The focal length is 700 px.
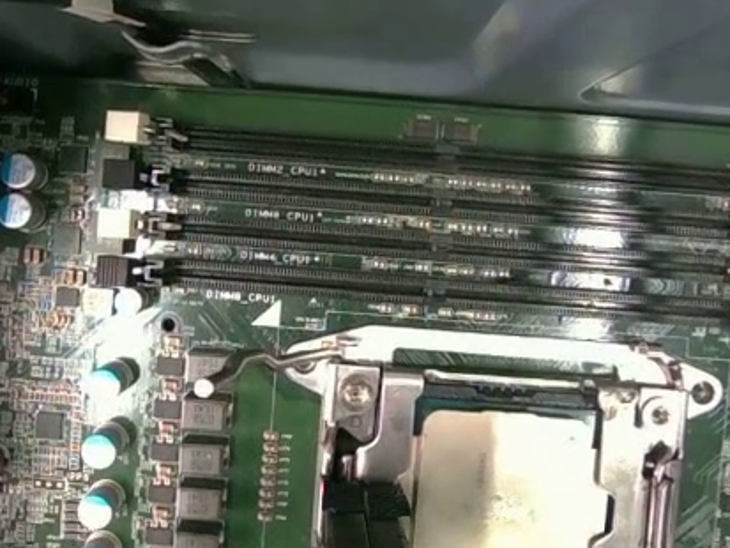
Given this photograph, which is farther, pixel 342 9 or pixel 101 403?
pixel 101 403

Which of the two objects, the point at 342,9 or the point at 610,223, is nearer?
the point at 342,9

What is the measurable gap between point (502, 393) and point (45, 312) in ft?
0.36

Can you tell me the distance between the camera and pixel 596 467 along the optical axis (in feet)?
0.55

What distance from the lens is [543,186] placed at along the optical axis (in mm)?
167

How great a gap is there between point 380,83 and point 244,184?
40 mm

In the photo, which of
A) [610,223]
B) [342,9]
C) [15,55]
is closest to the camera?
[342,9]

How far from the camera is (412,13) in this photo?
120 mm

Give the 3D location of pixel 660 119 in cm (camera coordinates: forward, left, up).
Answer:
(17.0, -7.0, 3.7)

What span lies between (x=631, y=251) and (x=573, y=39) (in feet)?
0.22

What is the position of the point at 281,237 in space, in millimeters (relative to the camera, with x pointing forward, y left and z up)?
(165, 20, 9)

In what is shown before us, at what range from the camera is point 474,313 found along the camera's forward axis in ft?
0.55

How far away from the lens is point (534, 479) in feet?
0.54

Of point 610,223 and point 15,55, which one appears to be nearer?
point 15,55

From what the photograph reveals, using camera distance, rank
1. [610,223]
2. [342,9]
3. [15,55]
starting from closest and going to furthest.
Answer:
[342,9] < [15,55] < [610,223]

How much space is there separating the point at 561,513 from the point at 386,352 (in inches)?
2.15

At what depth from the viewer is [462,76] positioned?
154 mm

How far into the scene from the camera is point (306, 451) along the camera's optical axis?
169 mm

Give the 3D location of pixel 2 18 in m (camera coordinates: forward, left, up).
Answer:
(0.121, 0.066, 0.047)

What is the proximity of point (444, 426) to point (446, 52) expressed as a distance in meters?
0.08

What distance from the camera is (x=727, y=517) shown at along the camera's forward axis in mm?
177

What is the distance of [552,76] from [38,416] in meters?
0.14

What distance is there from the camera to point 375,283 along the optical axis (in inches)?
6.58
